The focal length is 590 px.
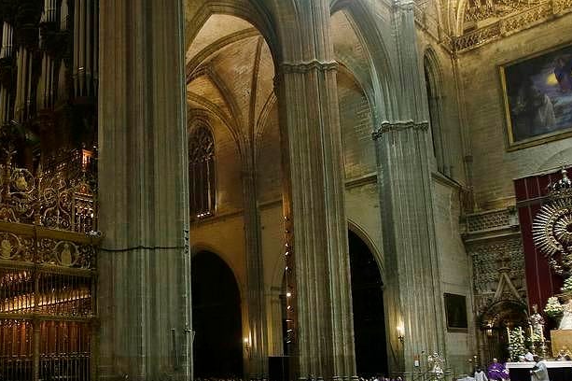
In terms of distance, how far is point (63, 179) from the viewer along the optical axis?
1064 centimetres

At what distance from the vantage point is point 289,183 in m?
15.7

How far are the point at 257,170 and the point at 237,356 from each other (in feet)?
24.3

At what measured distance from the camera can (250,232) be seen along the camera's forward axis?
22.9 meters

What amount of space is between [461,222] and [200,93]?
1125 cm

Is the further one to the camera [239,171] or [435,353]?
[239,171]

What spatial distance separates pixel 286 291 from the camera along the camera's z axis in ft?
73.2

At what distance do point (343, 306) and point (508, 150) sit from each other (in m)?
11.7

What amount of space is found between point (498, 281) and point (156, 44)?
51.9 feet

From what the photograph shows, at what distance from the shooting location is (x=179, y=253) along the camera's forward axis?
33.3ft

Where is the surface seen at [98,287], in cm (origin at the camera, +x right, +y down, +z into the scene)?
(-325, 167, 983)

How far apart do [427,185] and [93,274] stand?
44.8 ft

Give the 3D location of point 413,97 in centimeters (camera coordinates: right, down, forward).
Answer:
(411, -299, 2170)

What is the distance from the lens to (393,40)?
2218cm

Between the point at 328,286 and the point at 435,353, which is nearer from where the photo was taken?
the point at 328,286

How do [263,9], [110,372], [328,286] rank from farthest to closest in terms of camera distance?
[263,9], [328,286], [110,372]

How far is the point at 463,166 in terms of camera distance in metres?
24.3

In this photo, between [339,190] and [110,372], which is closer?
[110,372]

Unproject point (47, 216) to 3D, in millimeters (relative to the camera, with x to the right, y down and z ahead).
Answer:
(-4093, 418, 9689)

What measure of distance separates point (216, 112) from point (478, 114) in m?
10.0

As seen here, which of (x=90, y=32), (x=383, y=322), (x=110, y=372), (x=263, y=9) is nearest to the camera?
(x=110, y=372)

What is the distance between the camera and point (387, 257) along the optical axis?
20265 mm

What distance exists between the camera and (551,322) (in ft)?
66.6
